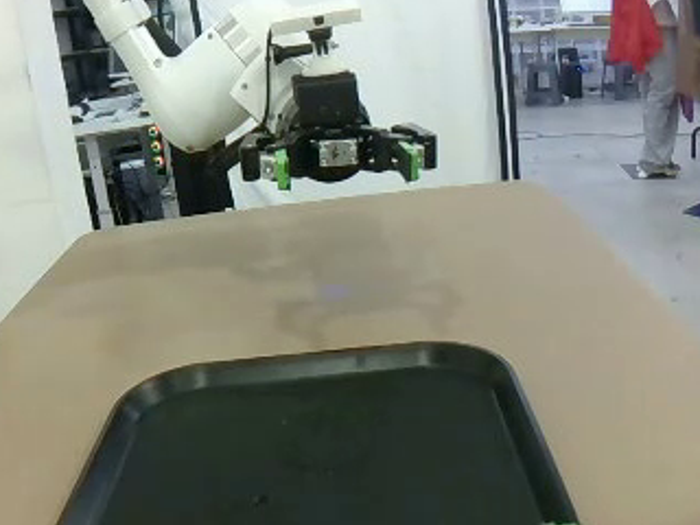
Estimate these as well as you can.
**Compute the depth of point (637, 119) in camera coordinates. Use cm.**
572.6 cm

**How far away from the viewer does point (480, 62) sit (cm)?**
236.4 cm

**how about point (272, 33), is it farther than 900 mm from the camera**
no

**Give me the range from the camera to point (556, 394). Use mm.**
489 mm

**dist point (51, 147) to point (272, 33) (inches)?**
49.7 in

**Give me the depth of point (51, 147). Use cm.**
172.6 cm

